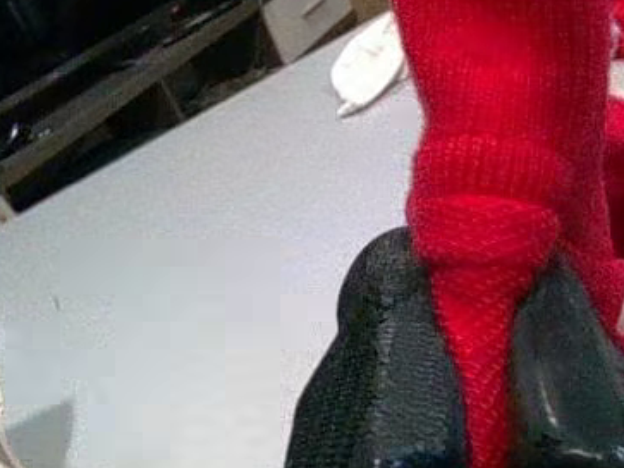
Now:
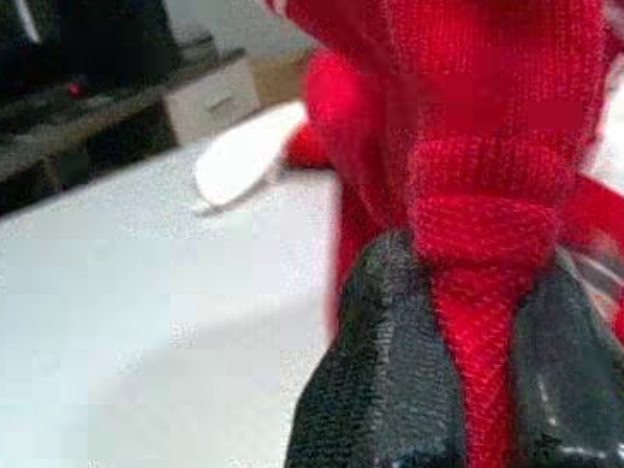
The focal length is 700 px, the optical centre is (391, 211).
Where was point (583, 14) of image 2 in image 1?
on the gripper
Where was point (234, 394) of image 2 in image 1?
hidden
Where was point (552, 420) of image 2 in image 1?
on the gripper
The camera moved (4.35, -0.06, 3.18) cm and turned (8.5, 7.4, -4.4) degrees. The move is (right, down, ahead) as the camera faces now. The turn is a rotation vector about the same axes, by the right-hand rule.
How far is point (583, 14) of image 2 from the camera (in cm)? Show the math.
Match in image 1: it moves with the camera, so can't triangulate
Depth ≈ 7.1 cm
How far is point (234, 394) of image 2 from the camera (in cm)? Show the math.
Match in image 1: hidden, so can't triangulate
Depth ≈ 36.4 cm
